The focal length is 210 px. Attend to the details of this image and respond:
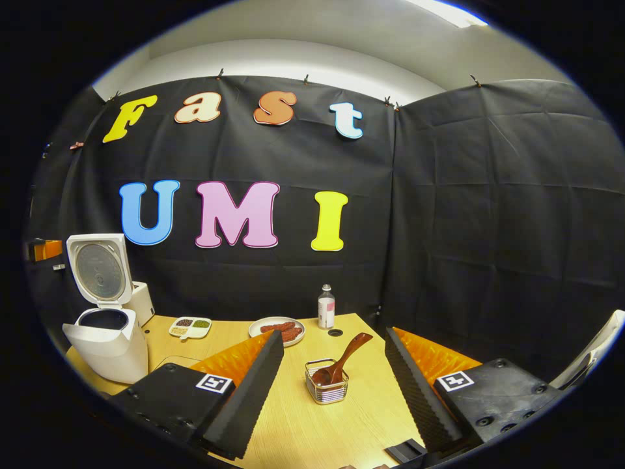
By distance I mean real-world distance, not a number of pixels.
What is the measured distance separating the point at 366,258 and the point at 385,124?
984 mm

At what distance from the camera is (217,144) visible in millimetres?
788

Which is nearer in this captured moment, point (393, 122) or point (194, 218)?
point (194, 218)

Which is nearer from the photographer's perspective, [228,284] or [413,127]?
[228,284]

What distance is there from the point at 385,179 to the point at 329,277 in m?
0.69

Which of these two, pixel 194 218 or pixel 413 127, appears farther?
pixel 413 127

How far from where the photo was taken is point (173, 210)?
2.454ft

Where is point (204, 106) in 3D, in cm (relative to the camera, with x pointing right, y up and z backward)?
(-55.5, 71.4, -73.9)

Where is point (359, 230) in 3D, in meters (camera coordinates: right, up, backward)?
(0.236, 0.025, -1.050)

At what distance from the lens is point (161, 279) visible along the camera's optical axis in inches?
28.77

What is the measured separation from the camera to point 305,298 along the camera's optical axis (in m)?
0.95

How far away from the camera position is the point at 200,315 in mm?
799

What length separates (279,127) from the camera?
0.90 m

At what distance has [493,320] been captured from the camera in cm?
52.5

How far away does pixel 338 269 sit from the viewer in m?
1.01

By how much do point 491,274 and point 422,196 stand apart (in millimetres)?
553

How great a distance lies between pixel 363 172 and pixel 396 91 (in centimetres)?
101.5
